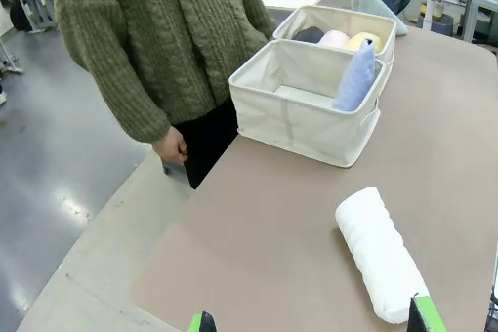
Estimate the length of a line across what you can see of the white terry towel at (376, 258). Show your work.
Real size ≈ 8.0 cm
Edge pixels: (357, 267), (404, 246)
Size in pixels = sqrt((404 - 357)^2 + (267 - 246)^2) = 51 px
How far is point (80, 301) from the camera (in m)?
1.51
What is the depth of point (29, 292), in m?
1.56
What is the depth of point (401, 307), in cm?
46.9
